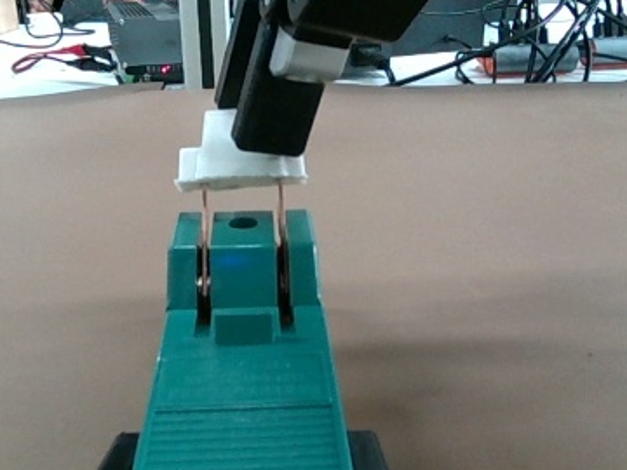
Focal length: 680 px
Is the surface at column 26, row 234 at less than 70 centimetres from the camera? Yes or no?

yes

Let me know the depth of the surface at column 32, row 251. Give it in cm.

28.6

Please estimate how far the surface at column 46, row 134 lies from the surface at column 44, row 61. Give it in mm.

332

